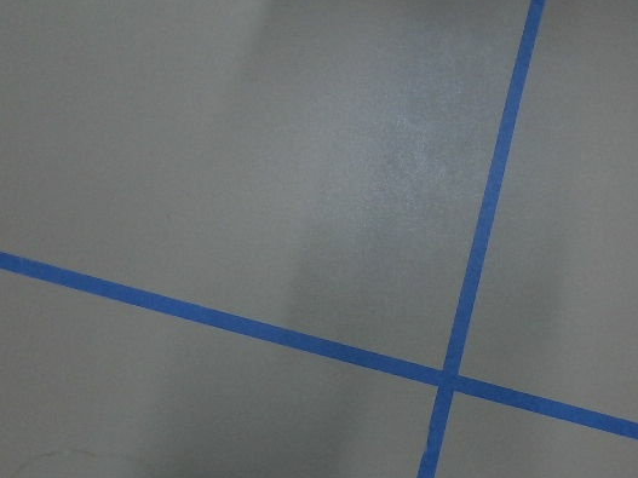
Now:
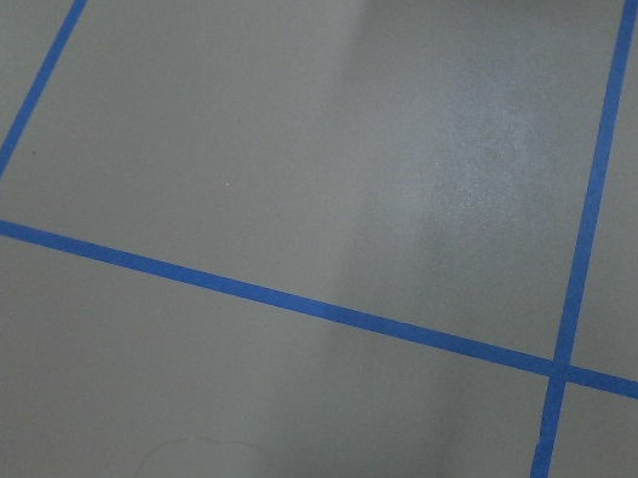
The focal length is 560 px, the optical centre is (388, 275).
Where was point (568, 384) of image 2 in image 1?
[455, 393]
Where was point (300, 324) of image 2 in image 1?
[187, 332]
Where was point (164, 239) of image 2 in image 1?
[40, 237]
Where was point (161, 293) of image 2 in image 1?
[35, 296]
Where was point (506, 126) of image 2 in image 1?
[407, 134]
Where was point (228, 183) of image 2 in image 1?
[113, 180]
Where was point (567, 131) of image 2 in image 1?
[466, 142]
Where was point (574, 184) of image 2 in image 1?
[470, 196]
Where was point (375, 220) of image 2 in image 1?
[270, 225]
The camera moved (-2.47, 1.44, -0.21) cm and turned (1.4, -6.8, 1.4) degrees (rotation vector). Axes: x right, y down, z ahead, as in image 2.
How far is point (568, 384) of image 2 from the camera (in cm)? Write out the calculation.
Match in image 1: (455, 393)
Lens distortion: small
Without the rotation = (455, 393) rotated by (-1.4, 6.8, -1.4) degrees = (527, 408)
Shift in x = 527 - 568 = -41 px
Pixels from centre = 527 - 388 = 139 px
Depth = (focal length * move right - pixels from centre * move ahead) / shift = (560 * (-2.47) - 139 * (-0.21)) / (-41) = (-1383.2 - (-29.19)) / (-41) = -1354.01 / (-41) = 33.0 cm
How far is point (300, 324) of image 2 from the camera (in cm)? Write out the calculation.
Match in image 1: (187, 332)
Lens distortion: small
Without the rotation = (187, 332) rotated by (-1.4, 6.8, -1.4) degrees = (260, 348)
Shift in x = 260 - 300 = -40 px
Pixels from centre = 260 - 388 = -128 px
Depth = (focal length * move right - pixels from centre * move ahead) / shift = (560 * (-2.47) - (-128) * (-0.21)) / (-40) = (-1383.2 - 26.88) / (-40) = -1410.08 / (-40) = 35.3 cm
